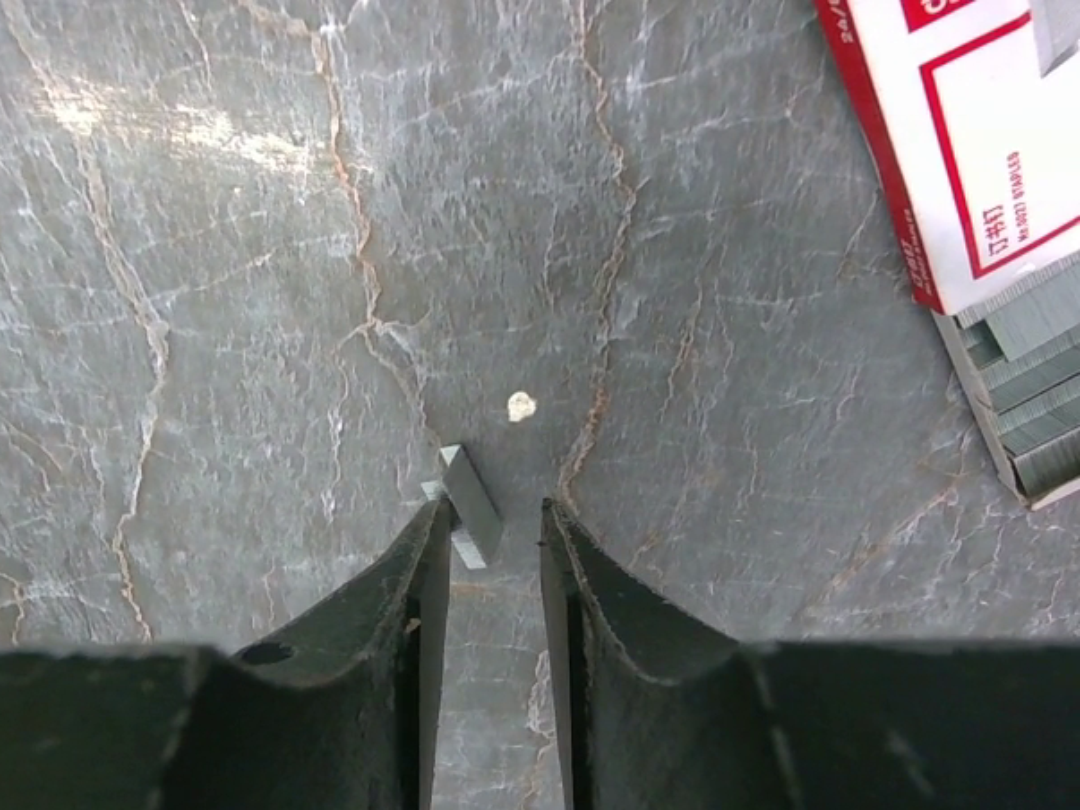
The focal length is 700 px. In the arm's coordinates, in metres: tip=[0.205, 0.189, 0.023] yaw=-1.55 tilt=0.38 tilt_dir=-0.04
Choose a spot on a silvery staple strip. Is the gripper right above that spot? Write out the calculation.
Silvery staple strip: pixel (477, 533)
Where the gripper would land: (491, 481)
Offset right in the picture ≈ -0.004 m
Offset up in the picture ≈ -0.009 m
Picture right, in the arm's axes = (cos(yaw), sin(yaw)) = (cos(-1.55), sin(-1.55)) = (0.021, -1.000)
Picture up, in the arm's axes = (-sin(yaw), cos(yaw)) = (1.000, 0.021)
Move = offset right × picture right + offset up × picture up = -0.004 × (0.021, -1.000) + (-0.009) × (1.000, 0.021) = (-0.009, 0.004) m
Target = tip + move = (0.205, 0.189) + (-0.009, 0.004) = (0.196, 0.193) m
Length of the move = √((-0.009)² + 0.004²) = 0.010 m
Lined up (within 0.02 m)? 0.010 < 0.02, so yes
